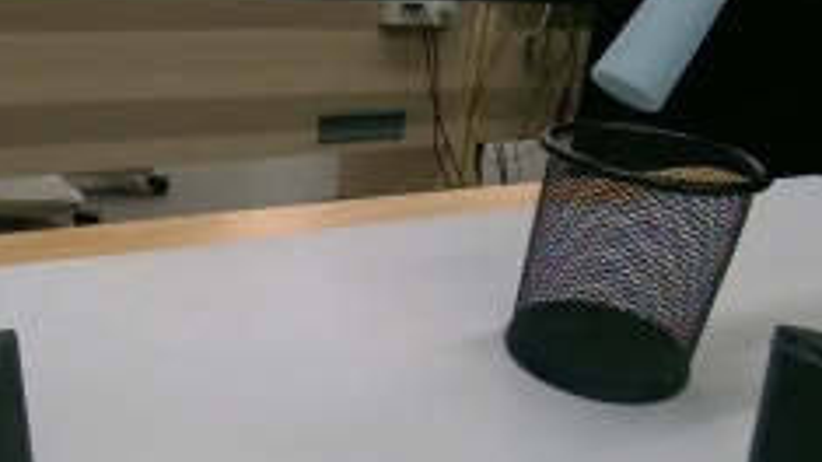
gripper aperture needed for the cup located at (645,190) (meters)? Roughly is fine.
0.08

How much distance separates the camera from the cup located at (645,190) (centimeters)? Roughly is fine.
28

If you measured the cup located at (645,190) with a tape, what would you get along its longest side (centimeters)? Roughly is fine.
12

